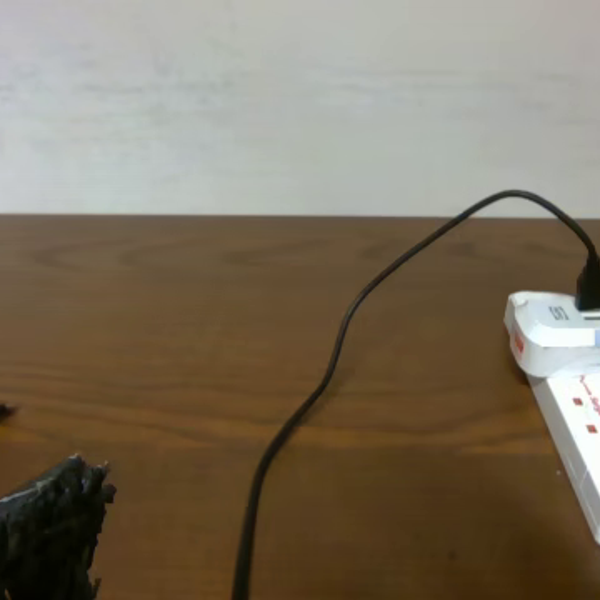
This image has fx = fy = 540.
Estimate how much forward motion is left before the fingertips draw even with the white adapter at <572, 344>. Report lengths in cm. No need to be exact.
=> 21
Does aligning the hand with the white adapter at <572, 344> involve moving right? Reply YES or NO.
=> YES
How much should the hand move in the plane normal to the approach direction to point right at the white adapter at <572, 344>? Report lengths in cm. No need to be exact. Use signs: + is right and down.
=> [13, 9]
